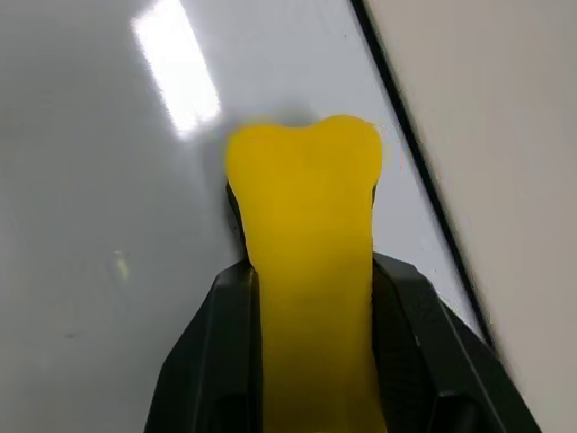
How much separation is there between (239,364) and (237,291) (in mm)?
17

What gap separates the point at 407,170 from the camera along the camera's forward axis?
0.412ft

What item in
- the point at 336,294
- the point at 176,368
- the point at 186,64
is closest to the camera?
the point at 176,368

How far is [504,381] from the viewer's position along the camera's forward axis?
0.211 ft

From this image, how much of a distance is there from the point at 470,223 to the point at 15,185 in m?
0.121

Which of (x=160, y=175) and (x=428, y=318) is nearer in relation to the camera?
(x=428, y=318)

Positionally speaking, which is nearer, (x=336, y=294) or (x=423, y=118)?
(x=336, y=294)

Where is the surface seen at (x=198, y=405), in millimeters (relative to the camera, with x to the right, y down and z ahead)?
(-12, 26, 60)

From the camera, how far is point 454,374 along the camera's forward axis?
64 mm

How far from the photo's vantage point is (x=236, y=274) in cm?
8.4

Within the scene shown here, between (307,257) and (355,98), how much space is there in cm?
5.5

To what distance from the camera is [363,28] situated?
0.417ft

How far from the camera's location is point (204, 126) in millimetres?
114

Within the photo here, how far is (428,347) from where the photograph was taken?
6.7cm

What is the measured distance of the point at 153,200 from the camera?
0.111m

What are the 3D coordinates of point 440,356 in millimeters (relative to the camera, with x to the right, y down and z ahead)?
(22, 21, 66)

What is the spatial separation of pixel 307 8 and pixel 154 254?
7.6cm

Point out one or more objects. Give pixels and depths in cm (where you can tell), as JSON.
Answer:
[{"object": "whiteboard", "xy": [50, 246]}, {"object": "yellow eraser", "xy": [307, 280], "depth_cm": 8.6}]
